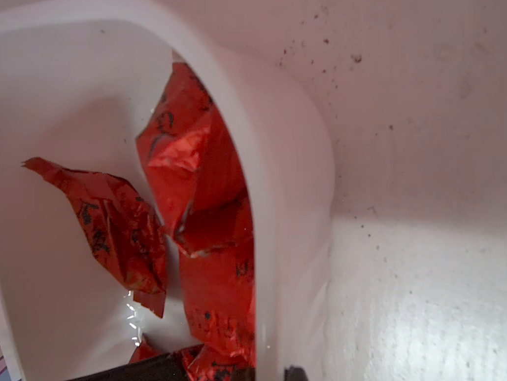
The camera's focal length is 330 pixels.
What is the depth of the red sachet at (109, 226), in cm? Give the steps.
Physical size ≈ 4.0 cm
Endpoints: (88, 243), (143, 200)
Size in pixels = sqrt((143 - 88)^2 + (243 - 200)^2) = 70 px
Depth = focal length * physical size / size in pixels = 330 * 4.0 / 70 = 18.9 cm
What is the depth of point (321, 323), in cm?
14.3
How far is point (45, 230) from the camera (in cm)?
19.4
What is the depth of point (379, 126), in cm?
11.4
